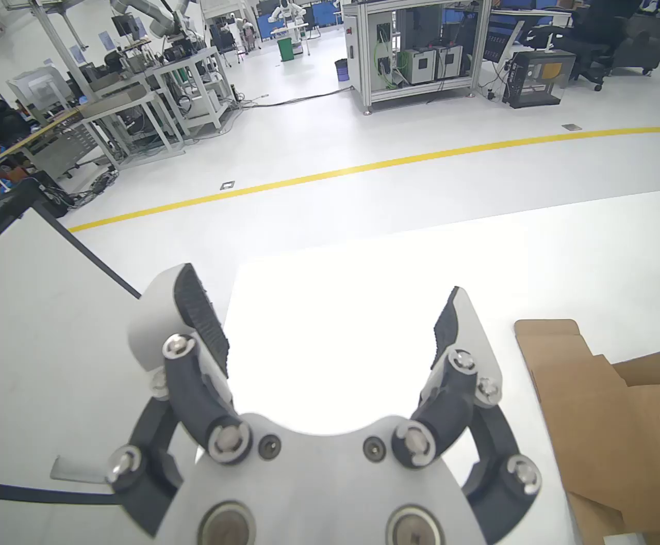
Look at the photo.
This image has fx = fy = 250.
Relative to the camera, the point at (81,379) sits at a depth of 0.38 metres.
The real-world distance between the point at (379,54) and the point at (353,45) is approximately 0.28 metres.
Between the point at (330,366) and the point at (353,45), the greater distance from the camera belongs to the point at (353,45).
